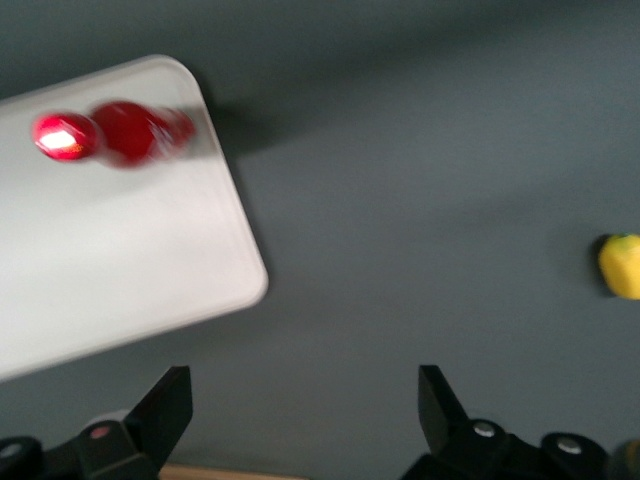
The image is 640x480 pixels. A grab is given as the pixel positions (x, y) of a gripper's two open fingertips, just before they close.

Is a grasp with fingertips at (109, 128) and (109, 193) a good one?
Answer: No

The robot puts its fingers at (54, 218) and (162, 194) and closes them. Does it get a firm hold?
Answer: No

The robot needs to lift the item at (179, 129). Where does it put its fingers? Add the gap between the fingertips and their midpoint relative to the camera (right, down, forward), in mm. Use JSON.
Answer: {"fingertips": [[96, 97], [105, 177]], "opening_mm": 49, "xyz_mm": [-142, -65, 243]}

